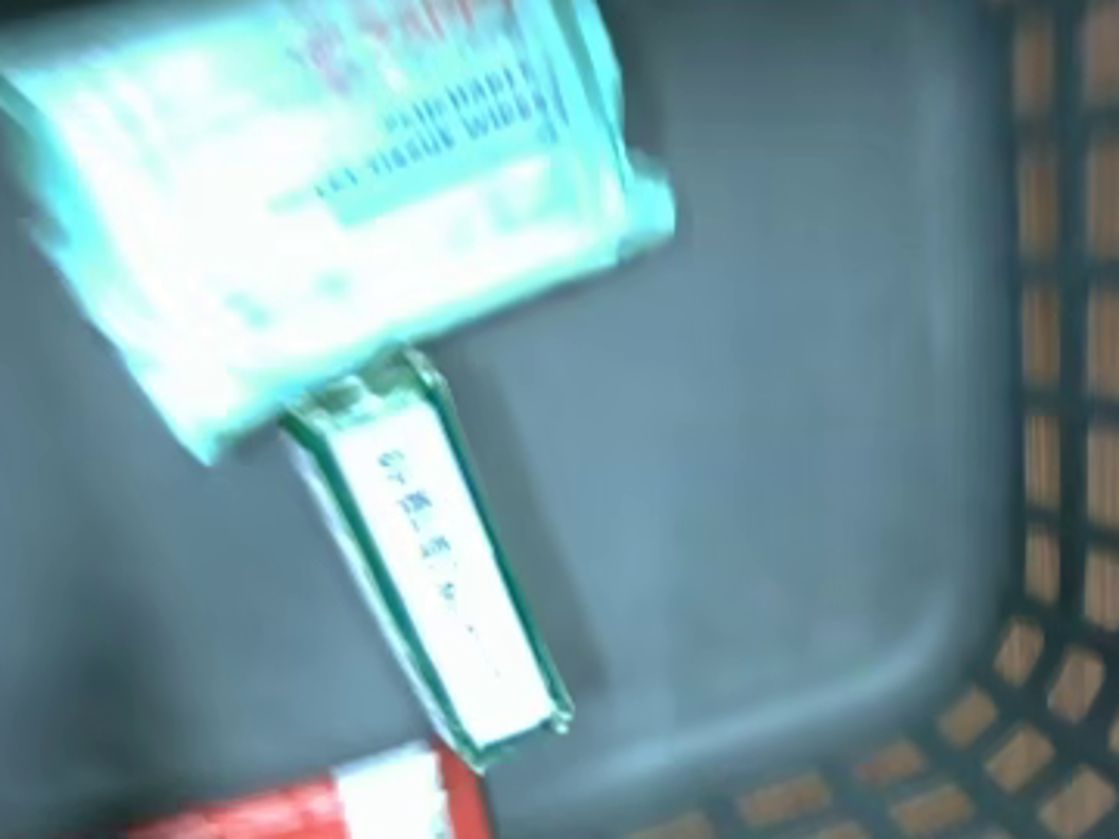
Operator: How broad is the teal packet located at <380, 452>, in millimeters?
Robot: I'd say 33 mm.
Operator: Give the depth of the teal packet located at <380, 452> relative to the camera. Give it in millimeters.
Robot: Roughly 233 mm.
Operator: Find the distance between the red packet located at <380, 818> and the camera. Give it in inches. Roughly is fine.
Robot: Around 11 in.
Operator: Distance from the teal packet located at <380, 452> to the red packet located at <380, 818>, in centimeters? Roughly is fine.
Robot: 10 cm or so.
